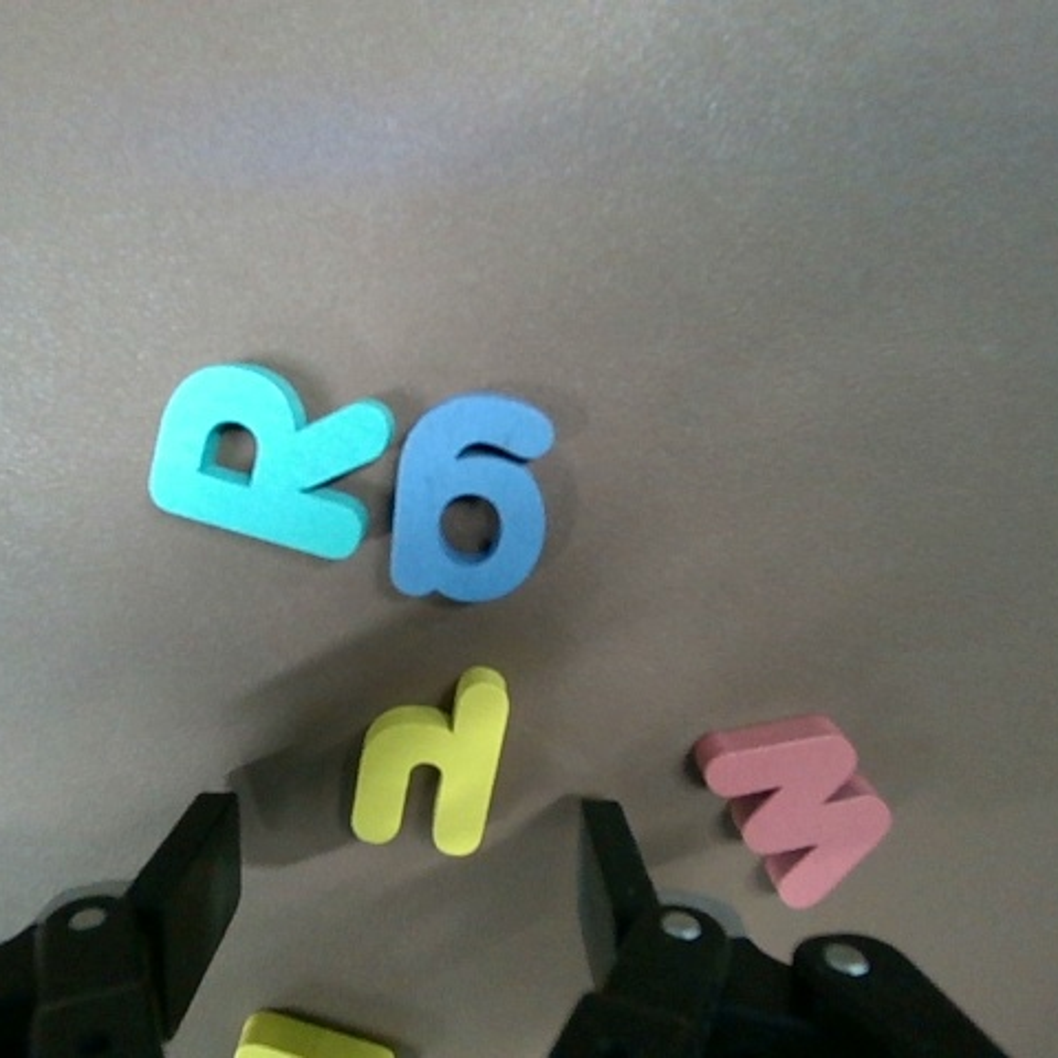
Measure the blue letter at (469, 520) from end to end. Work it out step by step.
Physical size ≈ 3.3 cm
Edge pixels: (463, 600), (479, 394)
Size in pixels = sqrt((479 - 463)^2 + (600 - 394)^2) = 207 px
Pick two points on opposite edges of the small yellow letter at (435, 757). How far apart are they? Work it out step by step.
Physical size ≈ 2.2 cm
Edge pixels: (365, 743), (495, 769)
Size in pixels = sqrt((495 - 365)^2 + (769 - 743)^2) = 133 px
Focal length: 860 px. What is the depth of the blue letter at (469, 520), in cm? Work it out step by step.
Distance from the camera = focal length * physical size / size in pixels = 860 * 3.3 / 207 = 13.7 cm
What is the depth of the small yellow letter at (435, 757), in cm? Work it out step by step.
Distance from the camera = focal length * physical size / size in pixels = 860 * 2.2 / 133 = 14.2 cm
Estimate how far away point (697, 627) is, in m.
0.14
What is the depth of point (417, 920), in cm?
16.3
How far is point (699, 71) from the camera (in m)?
0.12
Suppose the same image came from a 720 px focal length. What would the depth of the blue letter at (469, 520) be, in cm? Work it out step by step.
Distance from the camera = focal length * physical size / size in pixels = 720 * 3.3 / 207 = 11.5 cm
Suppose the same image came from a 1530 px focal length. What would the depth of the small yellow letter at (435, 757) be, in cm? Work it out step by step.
Distance from the camera = focal length * physical size / size in pixels = 1530 * 2.2 / 133 = 25.3 cm
